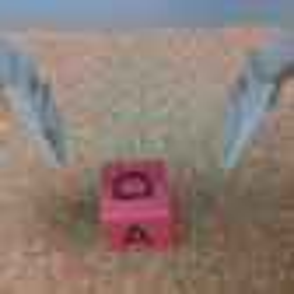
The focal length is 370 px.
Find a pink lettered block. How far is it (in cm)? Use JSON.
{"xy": [134, 201], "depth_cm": 17.7}
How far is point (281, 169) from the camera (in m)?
0.231
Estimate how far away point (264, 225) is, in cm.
20.9
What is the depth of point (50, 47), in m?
0.307
